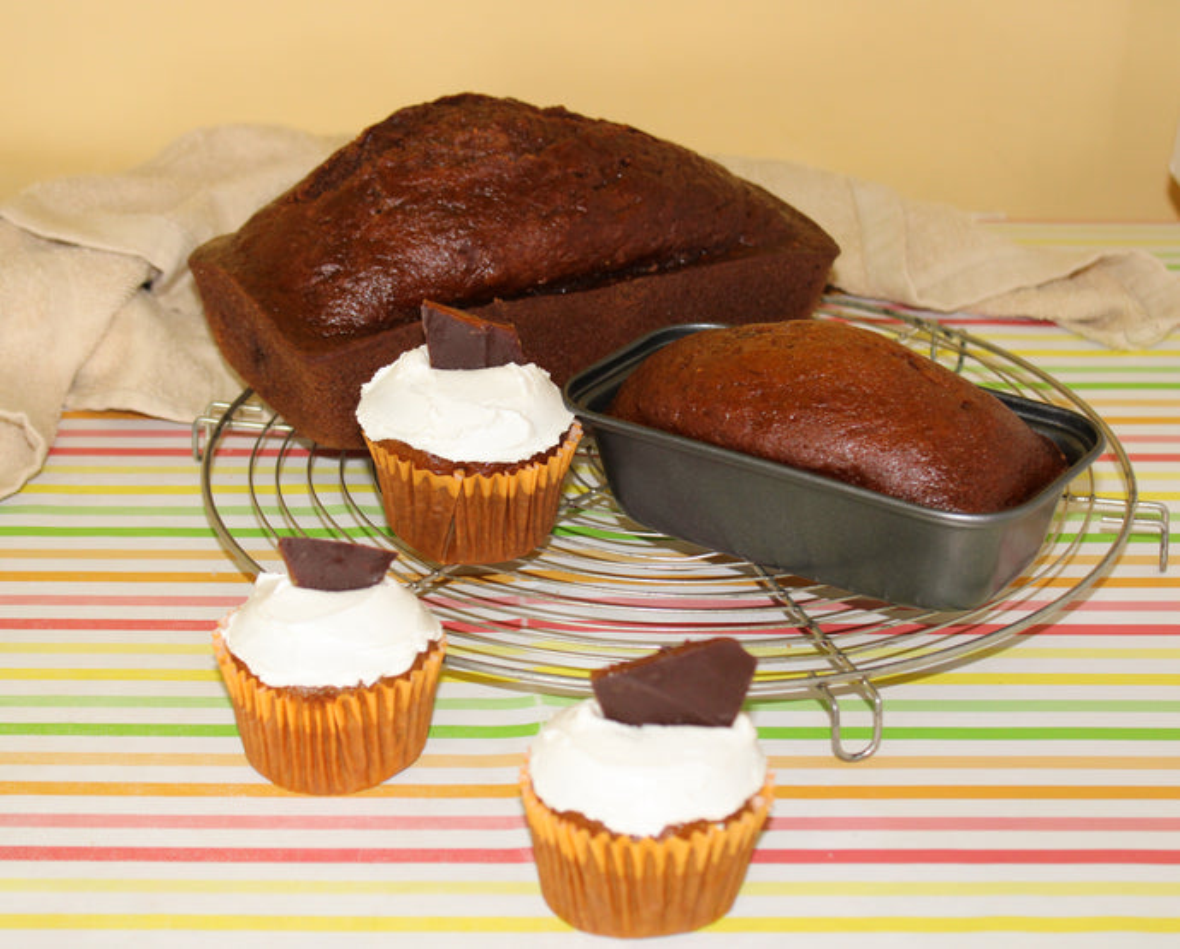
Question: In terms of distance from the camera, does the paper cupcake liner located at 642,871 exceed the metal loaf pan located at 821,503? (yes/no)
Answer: no

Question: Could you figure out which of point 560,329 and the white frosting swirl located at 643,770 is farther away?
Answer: point 560,329

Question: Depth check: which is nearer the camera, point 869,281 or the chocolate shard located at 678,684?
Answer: the chocolate shard located at 678,684

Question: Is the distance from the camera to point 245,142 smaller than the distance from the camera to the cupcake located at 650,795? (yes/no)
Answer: no

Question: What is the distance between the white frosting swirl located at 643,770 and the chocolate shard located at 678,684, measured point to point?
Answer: 2.5 cm

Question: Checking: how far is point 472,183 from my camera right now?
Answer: 81.6 cm

